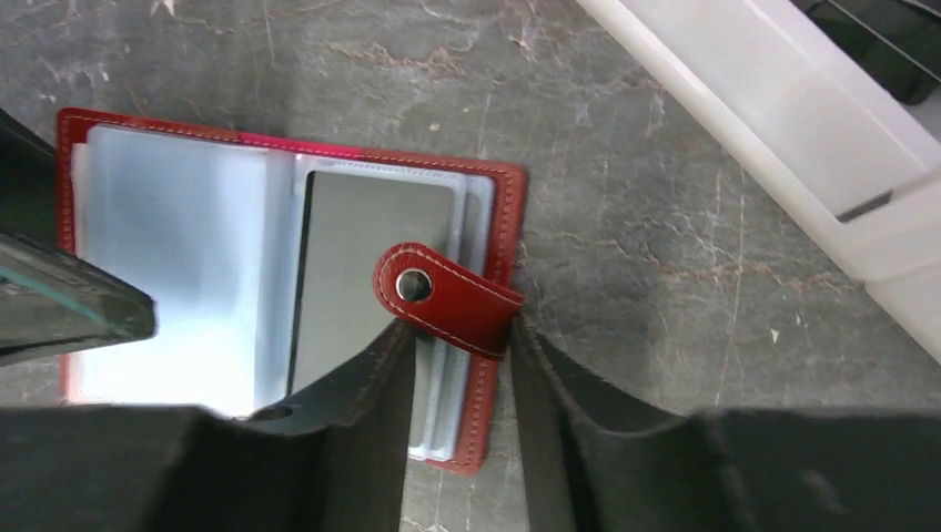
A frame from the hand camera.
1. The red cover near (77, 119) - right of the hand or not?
no
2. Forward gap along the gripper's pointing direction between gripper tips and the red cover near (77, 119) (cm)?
6 centimetres
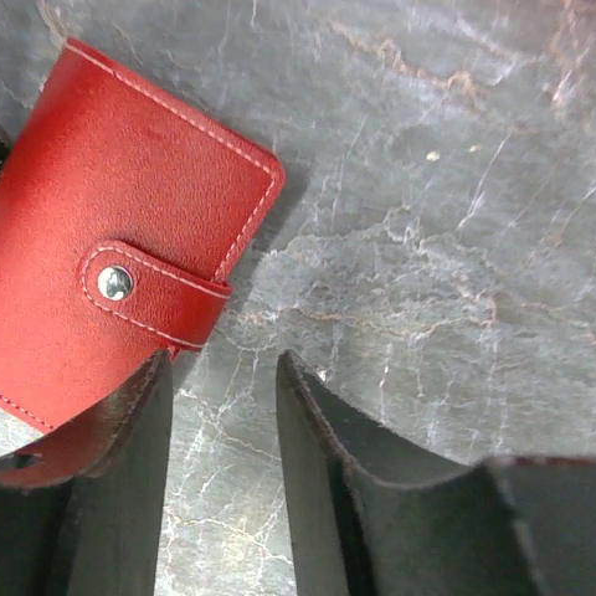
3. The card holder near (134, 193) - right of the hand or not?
no
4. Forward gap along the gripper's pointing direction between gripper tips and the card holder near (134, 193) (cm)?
4 centimetres
